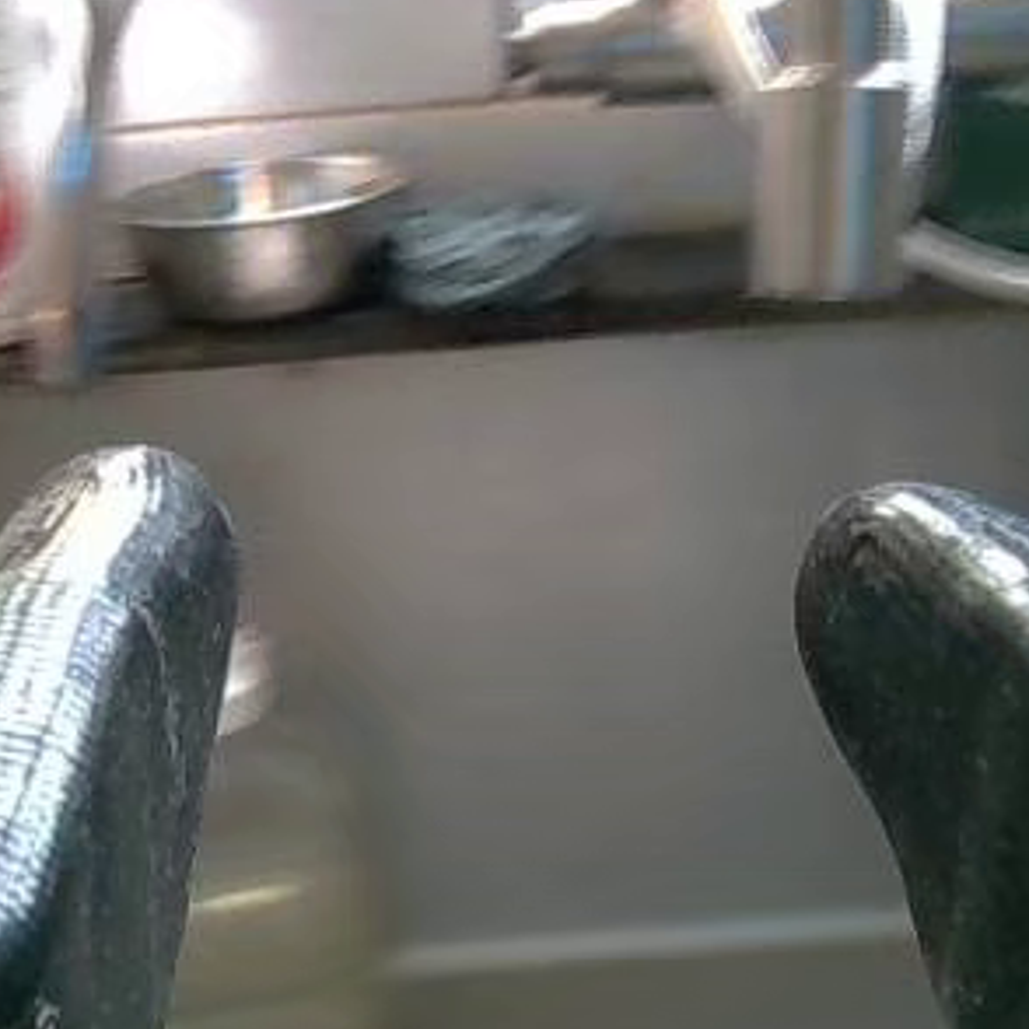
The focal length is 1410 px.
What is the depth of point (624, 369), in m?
0.40
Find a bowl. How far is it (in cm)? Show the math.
Pixel: (243, 243)
Edges: (138, 252), (385, 229)
Apparent size = sqrt((385 - 138)**2 + (252 - 229)**2) = 248 px
Physical size ~ 7.1 cm
Depth = focal length * physical size / apparent size = 1410 * 7.1 / 248 = 40.4 cm
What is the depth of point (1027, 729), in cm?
7.1
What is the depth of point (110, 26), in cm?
39.7
